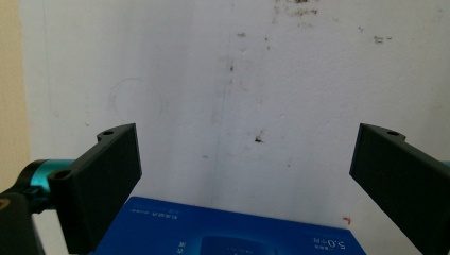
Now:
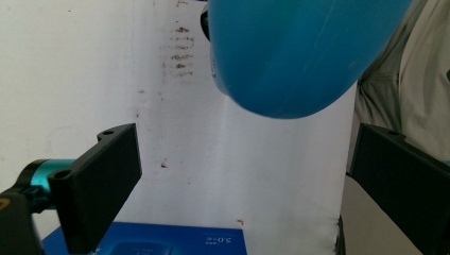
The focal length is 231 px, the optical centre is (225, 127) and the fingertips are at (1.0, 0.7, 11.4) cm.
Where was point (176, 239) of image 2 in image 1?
[276, 237]
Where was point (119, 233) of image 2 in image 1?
[203, 221]
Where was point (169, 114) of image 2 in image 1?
[275, 69]
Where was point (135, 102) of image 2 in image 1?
[230, 49]
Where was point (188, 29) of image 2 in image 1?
out of view
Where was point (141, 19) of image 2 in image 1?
out of view
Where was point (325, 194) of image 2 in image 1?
out of view
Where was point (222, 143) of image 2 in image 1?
[342, 116]
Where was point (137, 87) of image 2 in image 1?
[236, 28]
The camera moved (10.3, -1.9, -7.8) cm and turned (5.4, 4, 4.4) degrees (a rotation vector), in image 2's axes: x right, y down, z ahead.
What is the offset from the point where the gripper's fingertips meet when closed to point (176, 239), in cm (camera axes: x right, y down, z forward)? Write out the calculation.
In image 1: (276, 237)
Lens distortion: small
Without the rotation = (276, 237) rotated by (-5.4, -4, -4.4) degrees = (271, 259)
Parallax in x = 271 - 176 = 95 px
Pixels from centre = 271 - 225 = 46 px
Depth = (focal length · move right - pixels from centre · move ahead) / parallax = (231 · 10.3 - 46 · (-7.8)) / 95 = (2379.3 - (-358.8)) / 95 = 2738.1 / 95 = 28.8 cm
Right of the camera = (x - centre x) · depth / focal length = (176 - 225) · 28.8 / 231 = -6.1 cm
Down from the camera = (y - centre y) · depth / focal length = (239 - 127) · 28.8 / 231 = 14.0 cm
From the fingertips = (right, down, depth) - fingertips = (-6.1, 14.0, 28.8) - (1.0, 0.7, 11.4) = (-7.1, 13.3, 17.4) cm
Would the fingertips close on that exact spot? no
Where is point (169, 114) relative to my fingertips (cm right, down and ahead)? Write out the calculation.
In image 1: (275, 69)
Lens distortion: small
Without the rotation = (275, 69) rotated by (-5.4, -4, -4.4) degrees = (254, 89)
Parallax in x = 254 - 169 = 85 px
Pixels from centre = 254 - 225 = 29 px
Depth = (focal length · move right - pixels from centre · move ahead) / parallax = (231 · 10.3 - 29 · (-7.8)) / 85 = (2379.3 - (-226.2)) / 85 = 2605.5 / 85 = 30.7 cm
Right of the camera = (x - centre x) · depth / focal length = (169 - 225) · 30.7 / 231 = -7.4 cm
Down from the camera = (y - centre y) · depth / focal length = (114 - 127) · 30.7 / 231 = -1.7 cm
From the fingertips = (right, down, depth) - fingertips = (-7.4, -1.7, 30.7) - (1.0, 0.7, 11.4) = (-8.4, -2.4, 19.3) cm
Would the fingertips close on that exact spot? no
